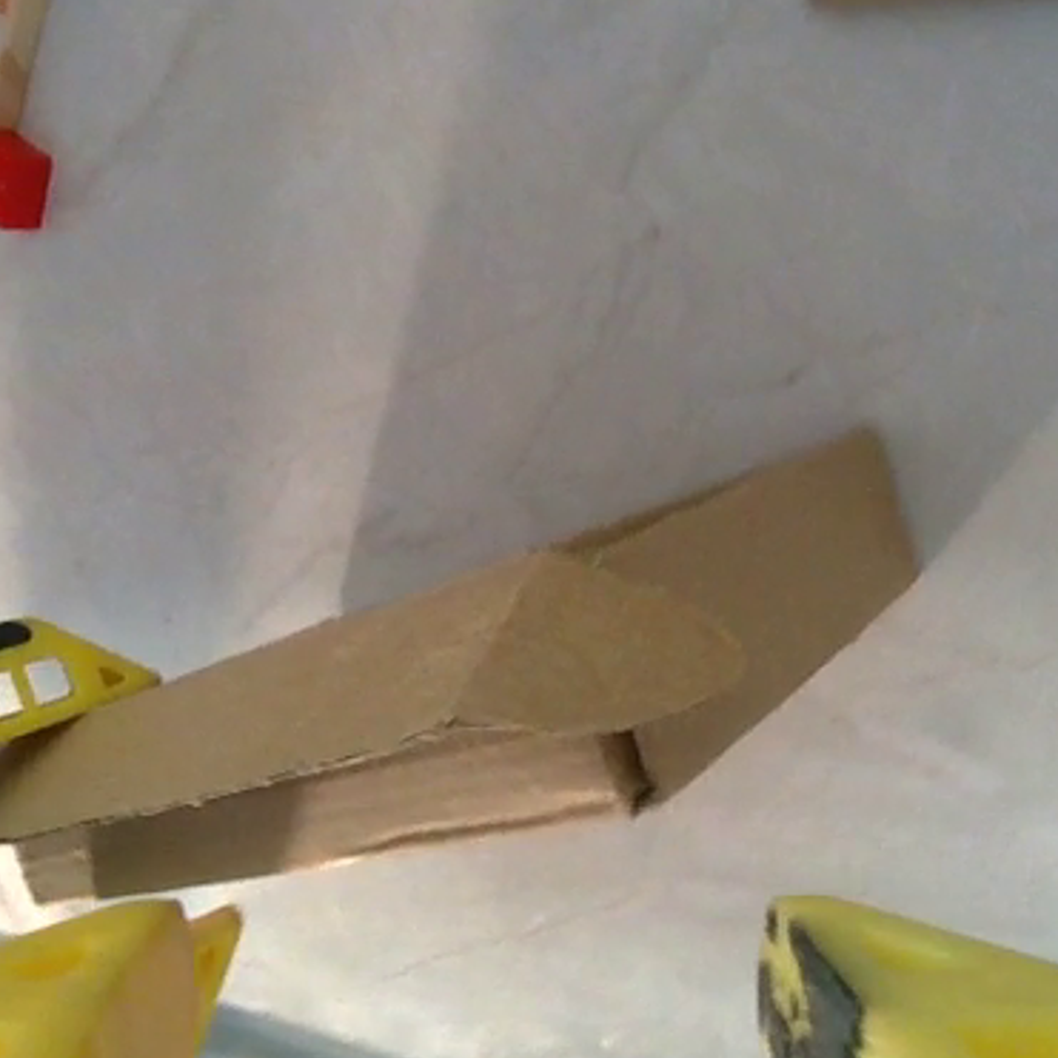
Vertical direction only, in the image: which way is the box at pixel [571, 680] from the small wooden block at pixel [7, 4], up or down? Down
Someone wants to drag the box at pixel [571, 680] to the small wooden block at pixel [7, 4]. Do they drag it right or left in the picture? Left
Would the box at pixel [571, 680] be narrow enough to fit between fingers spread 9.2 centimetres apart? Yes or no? Yes
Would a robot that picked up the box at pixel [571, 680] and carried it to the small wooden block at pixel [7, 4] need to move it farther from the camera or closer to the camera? Farther
